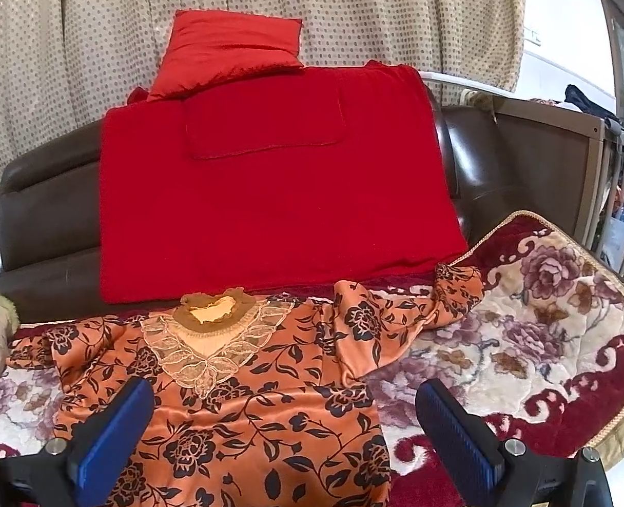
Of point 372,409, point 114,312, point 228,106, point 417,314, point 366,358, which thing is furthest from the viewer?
point 228,106

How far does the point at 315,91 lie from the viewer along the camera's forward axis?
702 mm

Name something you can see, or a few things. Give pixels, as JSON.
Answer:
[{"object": "wooden crib", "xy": [584, 170]}, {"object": "lace collar", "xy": [209, 358]}]

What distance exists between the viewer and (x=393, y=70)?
0.75 m

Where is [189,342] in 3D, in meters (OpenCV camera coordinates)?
(-0.198, 0.142, 0.469)

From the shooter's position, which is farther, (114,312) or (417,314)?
(114,312)

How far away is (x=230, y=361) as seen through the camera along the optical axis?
41.9 cm

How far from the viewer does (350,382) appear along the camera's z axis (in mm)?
368

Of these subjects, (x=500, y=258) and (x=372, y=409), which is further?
(x=500, y=258)

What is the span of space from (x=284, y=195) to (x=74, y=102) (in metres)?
0.79

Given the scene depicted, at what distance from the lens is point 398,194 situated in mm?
698

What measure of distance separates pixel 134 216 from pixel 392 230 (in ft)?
1.89

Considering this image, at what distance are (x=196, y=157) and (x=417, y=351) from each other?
1.993 feet

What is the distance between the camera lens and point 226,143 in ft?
2.22

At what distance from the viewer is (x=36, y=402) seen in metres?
0.34

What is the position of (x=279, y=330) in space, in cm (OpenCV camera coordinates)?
(-4.7, 11.5, 46.2)

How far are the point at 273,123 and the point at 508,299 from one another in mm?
636

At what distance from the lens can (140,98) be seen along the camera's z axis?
0.77m
